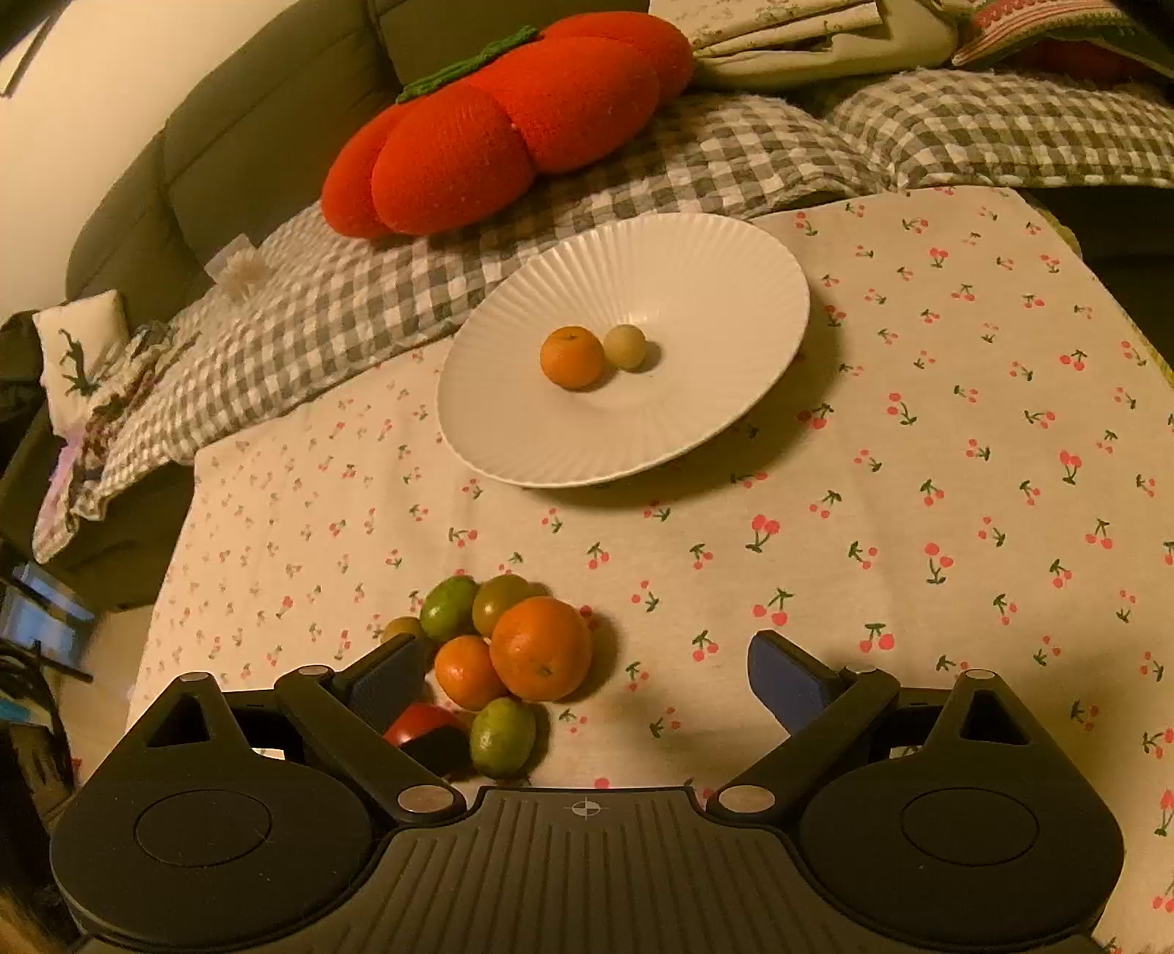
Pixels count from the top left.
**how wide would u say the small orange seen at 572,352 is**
The breadth of the small orange seen at 572,352 is about 36 millimeters.

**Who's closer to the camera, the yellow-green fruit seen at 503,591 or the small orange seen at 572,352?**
Of the yellow-green fruit seen at 503,591 and the small orange seen at 572,352, the camera is closer to the yellow-green fruit.

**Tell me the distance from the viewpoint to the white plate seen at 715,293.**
The white plate seen at 715,293 appears at a camera distance of 291 millimeters.

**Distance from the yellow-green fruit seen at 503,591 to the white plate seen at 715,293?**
As the crow flies, the white plate seen at 715,293 to the yellow-green fruit seen at 503,591 is 200 millimeters.

